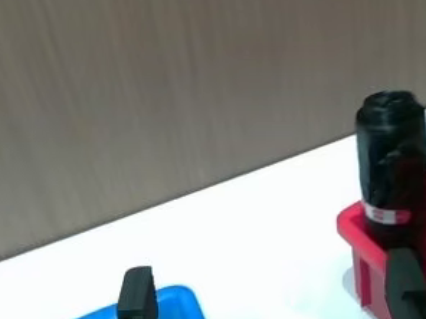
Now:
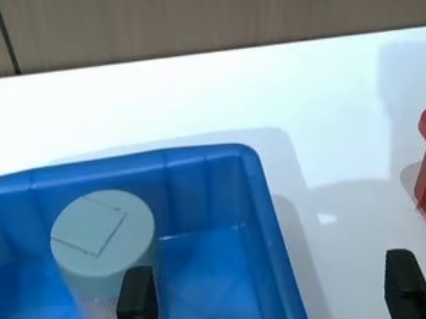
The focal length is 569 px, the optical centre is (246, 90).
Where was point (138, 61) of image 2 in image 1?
[82, 232]
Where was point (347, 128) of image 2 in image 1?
[286, 249]
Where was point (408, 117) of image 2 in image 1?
hidden
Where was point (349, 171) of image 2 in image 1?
[294, 289]
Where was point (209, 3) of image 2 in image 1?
[137, 164]
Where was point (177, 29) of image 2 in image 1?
[113, 194]
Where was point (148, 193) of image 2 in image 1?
out of view
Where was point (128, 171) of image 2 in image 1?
out of view
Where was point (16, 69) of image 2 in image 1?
out of view
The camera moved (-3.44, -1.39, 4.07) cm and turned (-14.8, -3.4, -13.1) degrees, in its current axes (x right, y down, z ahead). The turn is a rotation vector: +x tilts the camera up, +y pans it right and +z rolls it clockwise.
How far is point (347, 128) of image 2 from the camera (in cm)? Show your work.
In image 1: (286, 249)
Lens distortion: small
Corrected for the turn = (286, 249) rotated by (14.8, 3.4, 13.1) degrees = (298, 108)
Parallax in x = 298 - 347 = -49 px
Pixels from centre = 298 - 246 = 52 px
Depth = (focal length × move right - pixels from centre × move ahead) / parallax = (569 × (-3.44) - 52 × 4.07) / (-49) = (-1957.36 - 211.64) / (-49) = -2169 / (-49) = 44.3 cm
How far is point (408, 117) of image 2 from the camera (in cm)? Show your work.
In image 1: hidden, so can't triangulate
Depth ≈ 45.7 cm
